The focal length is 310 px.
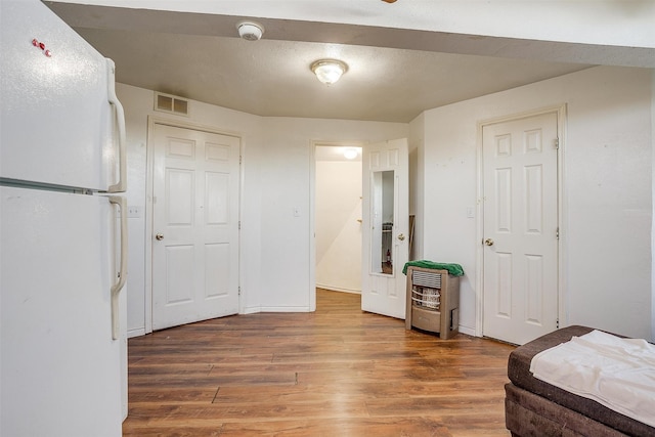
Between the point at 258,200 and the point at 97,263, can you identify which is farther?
the point at 258,200

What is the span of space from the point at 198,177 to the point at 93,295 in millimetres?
2538

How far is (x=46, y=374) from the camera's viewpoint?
31.8 inches

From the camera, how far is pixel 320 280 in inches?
210

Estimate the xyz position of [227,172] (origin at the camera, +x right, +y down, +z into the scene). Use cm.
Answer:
(-113, -52, 356)

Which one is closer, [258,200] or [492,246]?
[492,246]

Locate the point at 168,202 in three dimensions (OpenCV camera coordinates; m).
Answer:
(-1.61, -0.17, 3.18)

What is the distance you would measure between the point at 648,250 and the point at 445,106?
79.1 inches

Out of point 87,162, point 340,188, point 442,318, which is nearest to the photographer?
point 87,162

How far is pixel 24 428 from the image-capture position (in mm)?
743

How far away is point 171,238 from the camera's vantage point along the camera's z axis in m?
3.20

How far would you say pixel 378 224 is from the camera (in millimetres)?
3775

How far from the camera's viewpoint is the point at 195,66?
250 centimetres

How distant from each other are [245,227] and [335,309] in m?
1.50

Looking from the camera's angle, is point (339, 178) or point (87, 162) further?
point (339, 178)

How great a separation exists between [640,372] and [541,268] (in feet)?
5.01

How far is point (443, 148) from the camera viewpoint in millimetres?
3260

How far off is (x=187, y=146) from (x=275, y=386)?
250 cm

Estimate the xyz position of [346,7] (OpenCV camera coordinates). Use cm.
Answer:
(9, -101, 150)

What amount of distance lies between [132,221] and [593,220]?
3.90m

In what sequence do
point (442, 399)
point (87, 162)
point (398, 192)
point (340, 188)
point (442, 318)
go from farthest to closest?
point (340, 188) > point (398, 192) > point (442, 318) > point (442, 399) > point (87, 162)

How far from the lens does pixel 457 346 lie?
109 inches

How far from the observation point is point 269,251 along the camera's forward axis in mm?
3768
